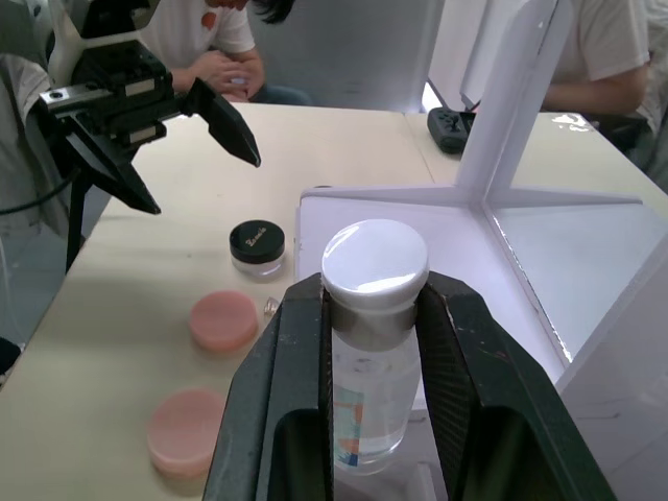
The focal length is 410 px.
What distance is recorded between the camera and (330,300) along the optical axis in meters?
0.09

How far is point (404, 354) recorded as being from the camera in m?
0.10

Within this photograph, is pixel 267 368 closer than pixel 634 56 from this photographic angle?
Yes

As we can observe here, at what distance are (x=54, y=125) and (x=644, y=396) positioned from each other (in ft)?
1.04

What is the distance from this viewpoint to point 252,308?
1.108ft

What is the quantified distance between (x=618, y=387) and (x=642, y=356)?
0.068ft

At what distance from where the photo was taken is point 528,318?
21.2cm

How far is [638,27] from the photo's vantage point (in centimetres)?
83.5

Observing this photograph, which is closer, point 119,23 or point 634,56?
point 119,23

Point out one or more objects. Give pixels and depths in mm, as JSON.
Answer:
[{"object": "black-lidded compact", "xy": [257, 245], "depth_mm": 379}]

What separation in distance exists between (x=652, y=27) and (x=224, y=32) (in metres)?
0.94

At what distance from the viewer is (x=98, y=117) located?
0.24 metres

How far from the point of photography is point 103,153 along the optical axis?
22.2cm

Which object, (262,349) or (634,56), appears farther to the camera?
(634,56)

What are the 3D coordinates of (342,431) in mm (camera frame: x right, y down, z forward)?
(2, 55, 121)

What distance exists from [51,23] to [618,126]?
1.05 metres

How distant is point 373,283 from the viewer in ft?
0.27

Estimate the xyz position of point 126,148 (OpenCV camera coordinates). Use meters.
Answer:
(-0.136, -0.064, 0.263)
